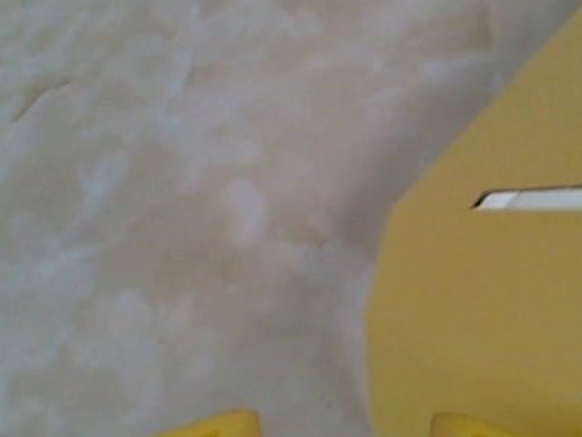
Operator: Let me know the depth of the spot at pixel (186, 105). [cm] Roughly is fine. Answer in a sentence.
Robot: The camera is separated from the spot at pixel (186, 105) by 22 cm.
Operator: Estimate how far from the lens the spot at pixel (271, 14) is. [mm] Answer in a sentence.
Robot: The distance between the lens and the spot at pixel (271, 14) is 233 mm.
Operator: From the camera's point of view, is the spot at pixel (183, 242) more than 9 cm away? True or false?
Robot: True.
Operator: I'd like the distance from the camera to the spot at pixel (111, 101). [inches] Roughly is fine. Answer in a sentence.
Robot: The spot at pixel (111, 101) appears at a camera distance of 9 in.
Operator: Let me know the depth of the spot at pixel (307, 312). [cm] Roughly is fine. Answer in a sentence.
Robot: The estimated depth of the spot at pixel (307, 312) from the camera is 18 cm.
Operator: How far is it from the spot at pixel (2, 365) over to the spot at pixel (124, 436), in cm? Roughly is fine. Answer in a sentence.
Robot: The Euclidean distance from the spot at pixel (2, 365) to the spot at pixel (124, 436) measures 5 cm.
